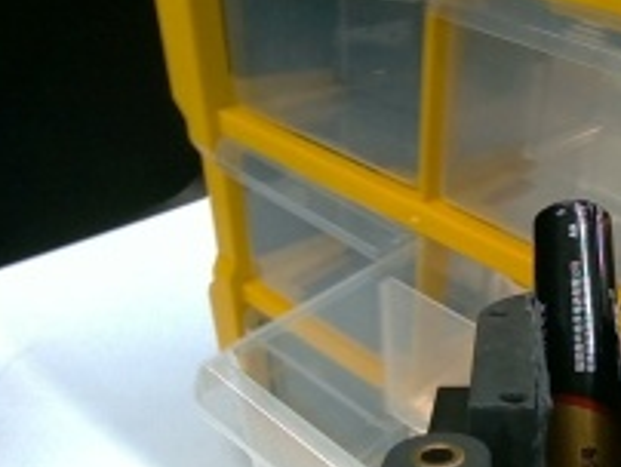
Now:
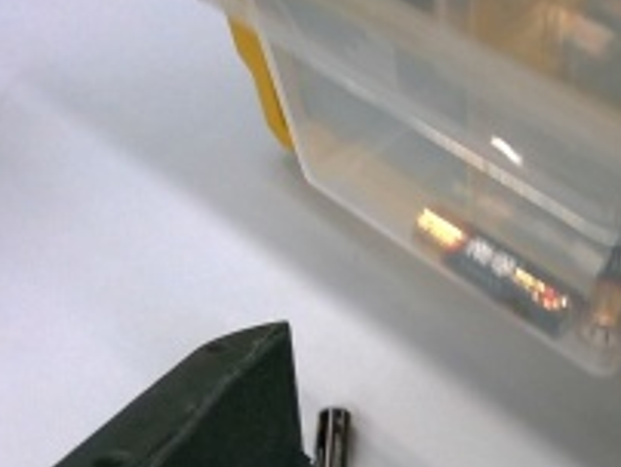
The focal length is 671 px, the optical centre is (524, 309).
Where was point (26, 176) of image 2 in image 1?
[8, 449]
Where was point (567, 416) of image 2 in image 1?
out of view
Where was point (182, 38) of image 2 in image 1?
[174, 319]
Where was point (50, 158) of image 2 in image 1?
[35, 431]
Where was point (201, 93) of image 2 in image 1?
[183, 372]
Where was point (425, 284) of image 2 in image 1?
out of view
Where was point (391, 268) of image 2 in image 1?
out of view
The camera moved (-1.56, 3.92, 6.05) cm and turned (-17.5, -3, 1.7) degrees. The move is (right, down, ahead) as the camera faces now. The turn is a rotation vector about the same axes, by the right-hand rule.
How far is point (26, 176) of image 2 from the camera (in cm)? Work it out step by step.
In image 1: (8, 449)
Lens distortion: too large to triangulate
Depth by eye ~ 35.8 cm
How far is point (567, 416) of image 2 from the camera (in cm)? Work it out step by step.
In image 1: out of view, so can't triangulate
Depth by eye ~ 29.1 cm
